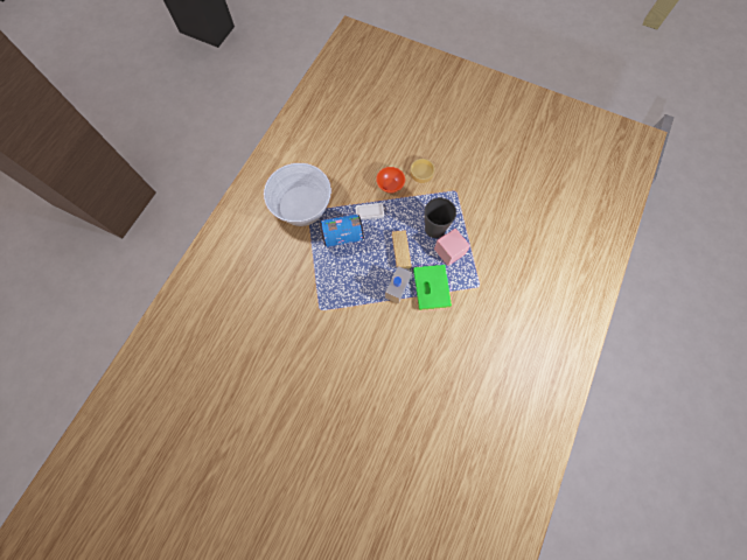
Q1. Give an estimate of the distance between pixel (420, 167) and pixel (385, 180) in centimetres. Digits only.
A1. 11.5

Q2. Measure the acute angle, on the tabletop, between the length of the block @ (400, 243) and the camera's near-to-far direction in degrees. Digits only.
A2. 7

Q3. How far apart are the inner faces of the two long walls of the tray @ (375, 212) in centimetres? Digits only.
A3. 3.5

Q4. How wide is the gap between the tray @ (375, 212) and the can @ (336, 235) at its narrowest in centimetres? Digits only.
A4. 1.2

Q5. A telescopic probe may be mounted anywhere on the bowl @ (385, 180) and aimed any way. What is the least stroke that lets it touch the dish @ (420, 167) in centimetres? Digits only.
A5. 2.7

